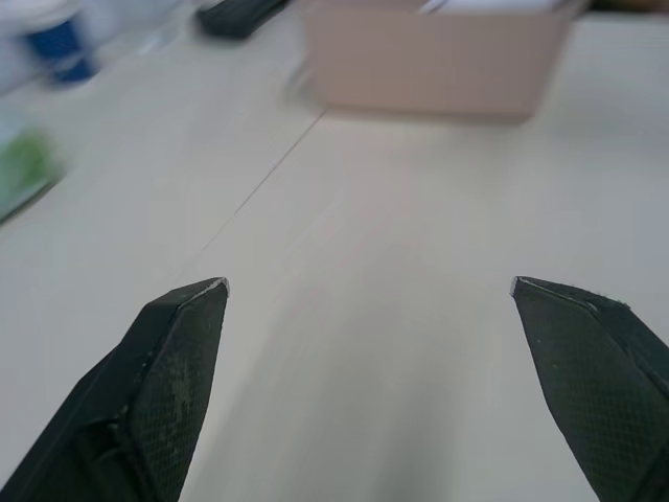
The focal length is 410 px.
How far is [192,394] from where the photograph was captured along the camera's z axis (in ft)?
0.248

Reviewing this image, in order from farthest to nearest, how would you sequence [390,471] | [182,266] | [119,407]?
[182,266], [390,471], [119,407]

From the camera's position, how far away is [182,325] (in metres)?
0.071

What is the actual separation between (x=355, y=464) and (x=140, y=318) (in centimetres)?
14.2

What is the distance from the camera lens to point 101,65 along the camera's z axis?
0.545 meters

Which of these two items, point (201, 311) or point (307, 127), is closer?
point (201, 311)

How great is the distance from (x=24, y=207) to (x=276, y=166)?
8.44 inches

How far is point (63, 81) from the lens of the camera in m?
0.472

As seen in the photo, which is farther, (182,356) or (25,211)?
(25,211)

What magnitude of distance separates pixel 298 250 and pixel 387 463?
0.488 feet

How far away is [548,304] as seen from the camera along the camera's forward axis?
8.3cm

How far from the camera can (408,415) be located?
0.620ft

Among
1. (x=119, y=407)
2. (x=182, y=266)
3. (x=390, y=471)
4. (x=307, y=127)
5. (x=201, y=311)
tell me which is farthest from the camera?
(x=307, y=127)

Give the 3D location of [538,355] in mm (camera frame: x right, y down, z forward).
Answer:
(45, 23, 89)

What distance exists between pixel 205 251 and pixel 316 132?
165 millimetres

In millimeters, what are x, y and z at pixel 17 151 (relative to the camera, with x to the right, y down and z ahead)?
(-241, -75, 310)

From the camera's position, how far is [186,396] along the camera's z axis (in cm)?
7.2

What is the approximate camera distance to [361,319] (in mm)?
232

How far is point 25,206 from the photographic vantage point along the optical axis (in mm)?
343

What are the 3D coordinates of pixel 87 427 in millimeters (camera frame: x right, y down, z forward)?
(-33, 24, 54)

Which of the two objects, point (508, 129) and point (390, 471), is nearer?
point (390, 471)

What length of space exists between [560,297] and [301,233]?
0.228m
